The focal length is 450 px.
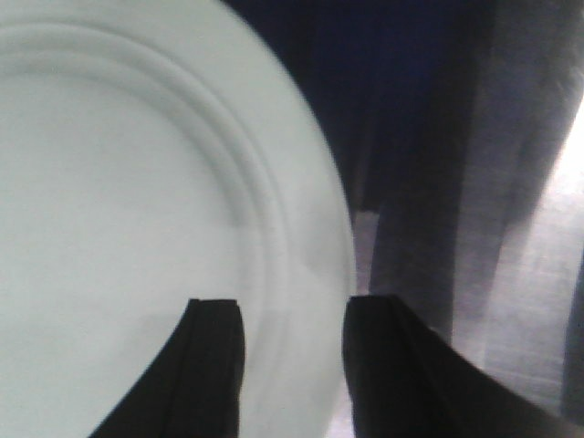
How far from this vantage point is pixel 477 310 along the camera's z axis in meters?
0.16

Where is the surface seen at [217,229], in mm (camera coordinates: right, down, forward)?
(-25, 8, 150)

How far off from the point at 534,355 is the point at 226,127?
0.13 m

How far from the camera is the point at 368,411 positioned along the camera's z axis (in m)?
0.08

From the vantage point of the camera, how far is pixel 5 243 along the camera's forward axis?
0.532 feet

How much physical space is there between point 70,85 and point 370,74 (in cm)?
9.8

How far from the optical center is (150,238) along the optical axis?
0.15 meters

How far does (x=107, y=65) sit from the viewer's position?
0.461ft

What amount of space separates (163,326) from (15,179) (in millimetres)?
71

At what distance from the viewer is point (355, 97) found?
0.15 m

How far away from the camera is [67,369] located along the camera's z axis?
0.530ft

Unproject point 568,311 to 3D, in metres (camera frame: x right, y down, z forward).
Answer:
(0.097, 0.038, 0.159)

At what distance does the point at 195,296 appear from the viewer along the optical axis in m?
0.15

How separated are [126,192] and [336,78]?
8.1 cm

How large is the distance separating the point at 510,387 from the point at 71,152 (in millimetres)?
176

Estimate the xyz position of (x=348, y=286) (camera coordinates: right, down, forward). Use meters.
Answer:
(0.017, 0.026, 0.141)

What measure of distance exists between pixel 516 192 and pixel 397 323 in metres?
0.09

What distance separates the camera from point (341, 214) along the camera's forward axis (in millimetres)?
139
